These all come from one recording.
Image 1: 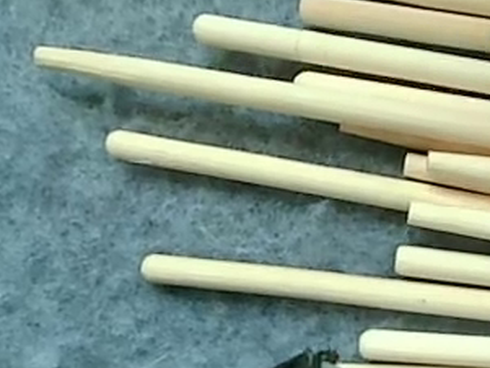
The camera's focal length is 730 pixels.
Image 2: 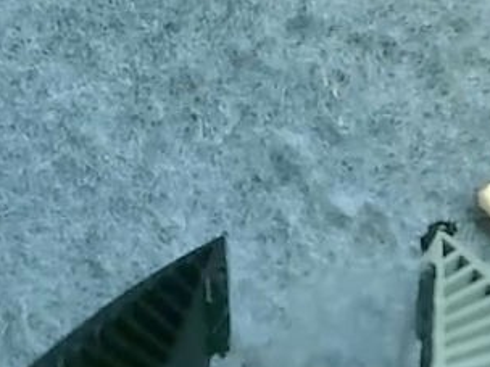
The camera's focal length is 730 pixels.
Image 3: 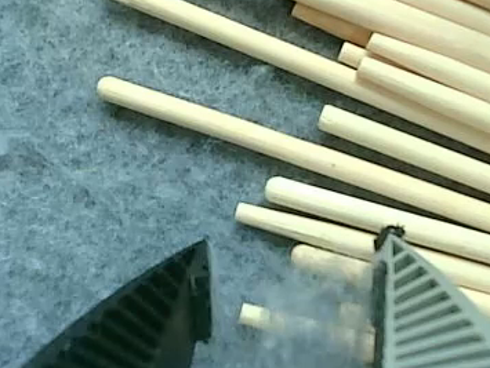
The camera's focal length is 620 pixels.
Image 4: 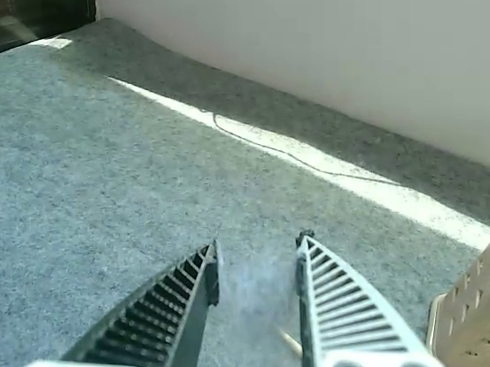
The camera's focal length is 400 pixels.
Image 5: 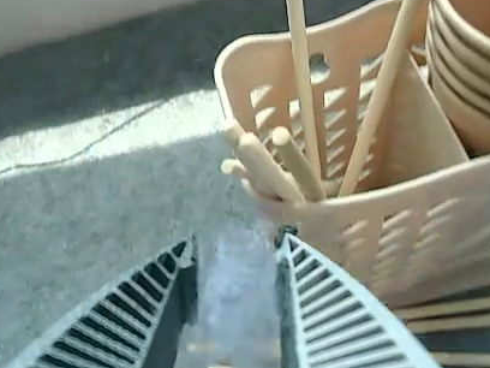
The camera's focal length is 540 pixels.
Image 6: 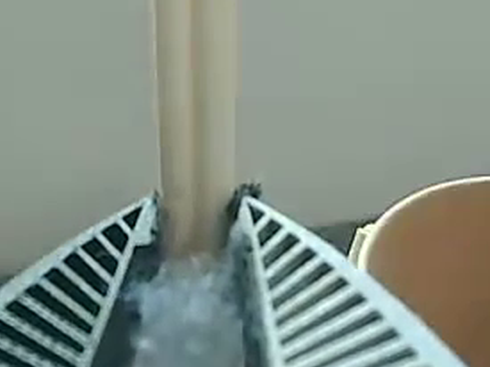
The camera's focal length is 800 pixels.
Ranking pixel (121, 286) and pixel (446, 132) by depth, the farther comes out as pixel (446, 132).
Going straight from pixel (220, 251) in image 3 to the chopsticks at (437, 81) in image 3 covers 2 inches.
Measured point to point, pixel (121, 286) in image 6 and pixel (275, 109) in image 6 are 14 inches apart.
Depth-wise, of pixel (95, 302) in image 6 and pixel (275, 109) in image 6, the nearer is pixel (95, 302) in image 6.
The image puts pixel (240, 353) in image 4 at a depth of 10 inches.
